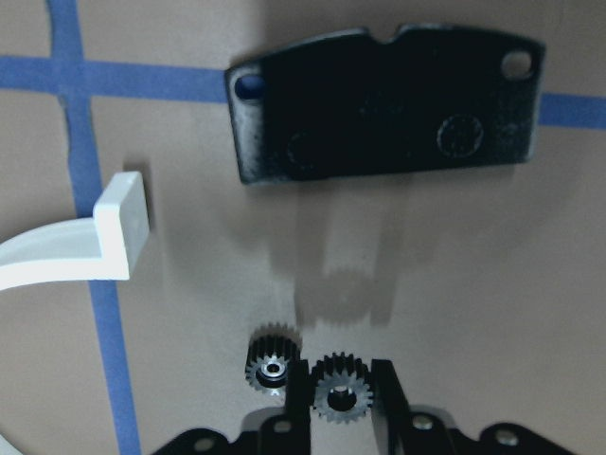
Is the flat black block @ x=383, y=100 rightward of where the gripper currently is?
Yes.

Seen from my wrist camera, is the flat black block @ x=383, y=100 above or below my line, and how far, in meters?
Up 0.098m.

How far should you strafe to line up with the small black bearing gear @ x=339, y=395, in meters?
Left 0.001m.

